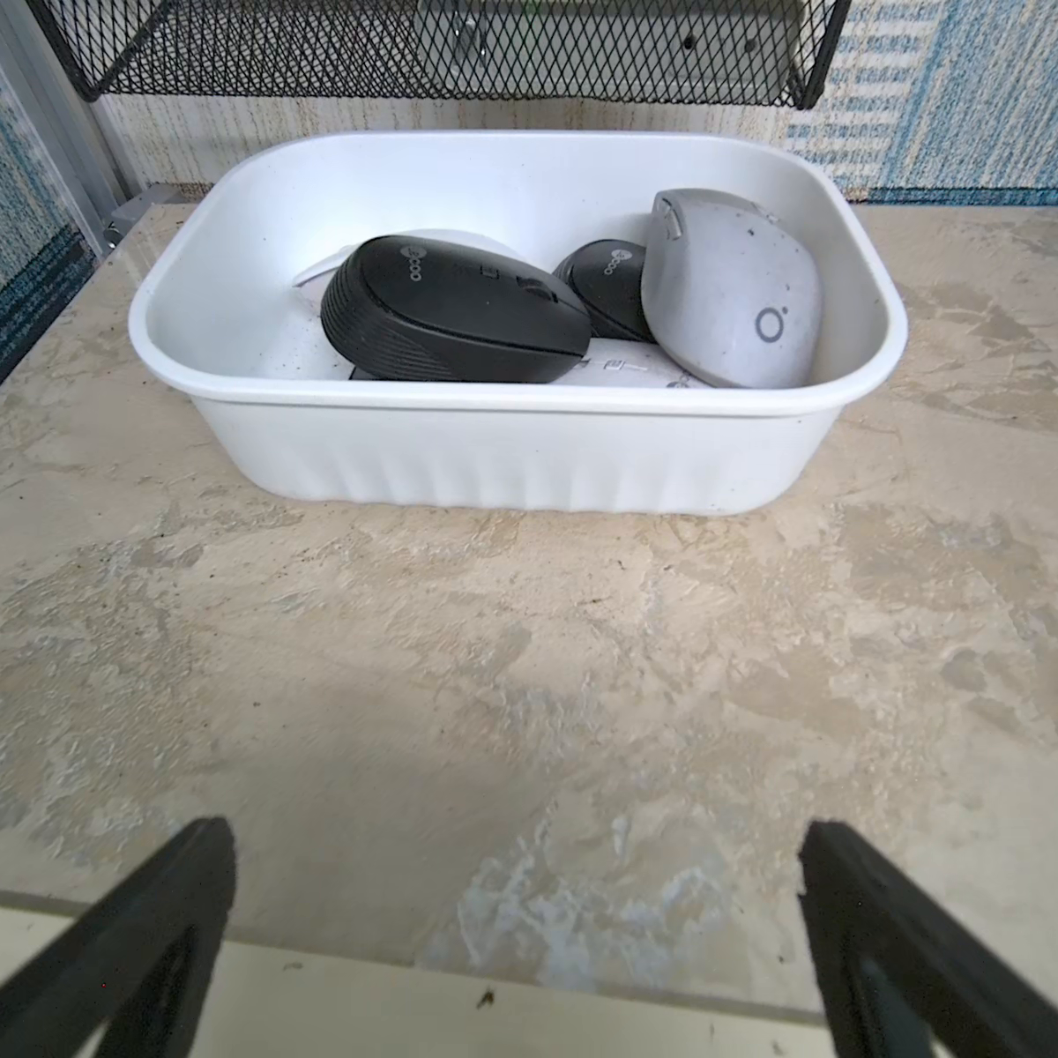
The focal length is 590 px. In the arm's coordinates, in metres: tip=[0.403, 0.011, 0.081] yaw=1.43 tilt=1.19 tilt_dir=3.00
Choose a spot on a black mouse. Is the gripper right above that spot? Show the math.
Black mouse: pixel (450, 312)
Where the gripper would land: (528, 922)
Gap right in the image ≈ -0.025 m
Gap up in the image ≈ 0.153 m
Image right, in the arm's axes = (cos(yaw), sin(yaw)) = (cos(1.43), sin(1.43)) = (0.140, 0.990)
Image up, in the arm's axes = (-sin(yaw), cos(yaw)) = (-0.990, 0.140)
Move = gap right · image right + gap up · image up = -0.025 · (0.140, 0.990) + 0.153 · (-0.990, 0.140) = (-0.155, -0.003) m
Target = tip + move = (0.403, 0.011) + (-0.155, -0.003) = (0.248, 0.008) m
Length of the move = √((-0.155)² + (-0.003)²) = 0.155 m
Lined up (within 0.02 m)? 0.155 ≥ 0.02, so no
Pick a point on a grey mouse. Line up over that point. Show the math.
Grey mouse: pixel (733, 294)
Where the gripper would land: (528, 922)
Gap right in the image ≈ 0.071 m
Gap up in the image ≈ 0.156 m
Image right, in the arm's axes = (cos(yaw), sin(yaw)) = (cos(1.43), sin(1.43)) = (0.140, 0.990)
Image up, in the arm's axes = (-sin(yaw), cos(yaw)) = (-0.990, 0.140)
Move = gap right · image right + gap up · image up = 0.071 · (0.140, 0.990) + 0.156 · (-0.990, 0.140) = (-0.144, 0.092) m
Target = tip + move = (0.403, 0.011) + (-0.144, 0.092) = (0.259, 0.103) m
Length of the move = √((-0.144)² + 0.092²) = 0.171 m
Lined up already (within 0.02 m)? 0.171 ≥ 0.02, so no
